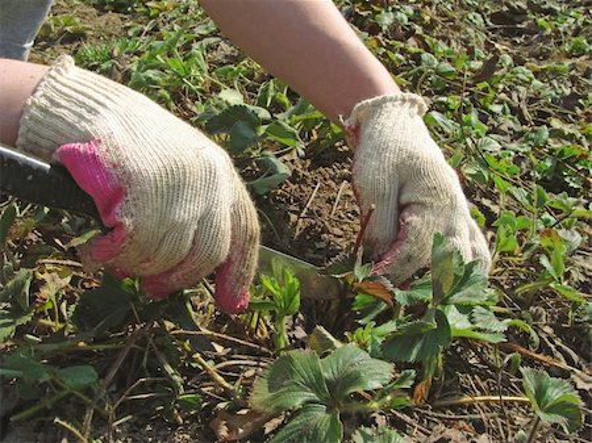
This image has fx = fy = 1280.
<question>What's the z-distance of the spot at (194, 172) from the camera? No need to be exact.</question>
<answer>Around 72 cm</answer>
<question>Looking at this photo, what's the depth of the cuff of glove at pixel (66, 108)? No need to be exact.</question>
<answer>Around 74 cm</answer>
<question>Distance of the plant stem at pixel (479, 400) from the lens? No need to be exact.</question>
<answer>Around 77 cm</answer>
